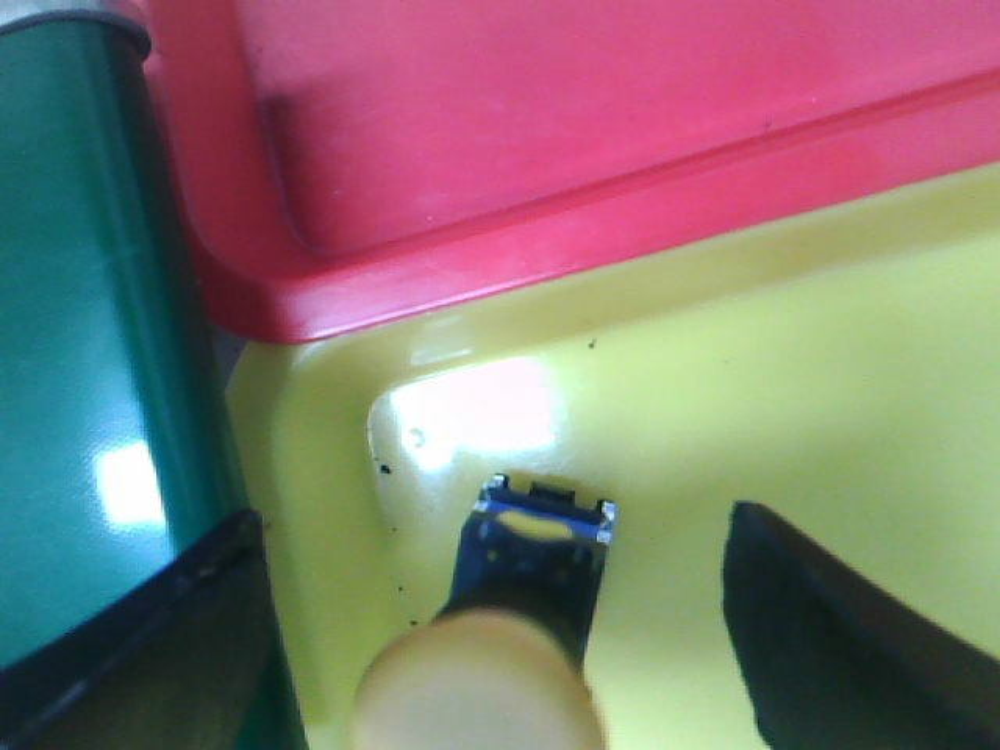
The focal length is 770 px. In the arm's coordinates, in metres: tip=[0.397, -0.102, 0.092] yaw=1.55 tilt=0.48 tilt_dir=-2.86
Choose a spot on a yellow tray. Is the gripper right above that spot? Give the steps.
Yellow tray: pixel (800, 366)
Going straight down, the gripper lands at: (547, 527)
Error right in the image ≈ 0.059 m
Error up in the image ≈ 0.034 m
Image right, in the arm's axes = (cos(yaw), sin(yaw)) = (cos(1.55), sin(1.55)) = (0.021, 1.000)
Image up, in the arm's axes = (-sin(yaw), cos(yaw)) = (-1.000, 0.021)
Move = error right * image right + error up * image up = 0.059 * (0.021, 1.000) + 0.034 * (-1.000, 0.021) = (-0.033, 0.060) m
New position = tip + move = (0.397, -0.102) + (-0.033, 0.060) = (0.364, -0.042) m
Length of the move = sqrt((-0.033)^2 + 0.060^2) = 0.068 m
Lined up (within 0.02 m)? 0.068 >= 0.02, so no
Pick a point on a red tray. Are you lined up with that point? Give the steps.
Red tray: pixel (386, 160)
Going straight down, the gripper lands at: (547, 527)
Error right in the image ≈ -0.042 m
Error up in the image ≈ 0.091 m
Image right, in the arm's axes = (cos(yaw), sin(yaw)) = (cos(1.55), sin(1.55)) = (0.021, 1.000)
Image up, in the arm's axes = (-sin(yaw), cos(yaw)) = (-1.000, 0.021)
Move = error right * image right + error up * image up = -0.042 * (0.021, 1.000) + 0.091 * (-1.000, 0.021) = (-0.092, -0.040) m
New position = tip + move = (0.397, -0.102) + (-0.092, -0.040) = (0.305, -0.142) m
Length of the move = sqrt((-0.092)^2 + (-0.040)^2) = 0.100 m
Lined up (within 0.02 m)? 0.100 >= 0.02, so no
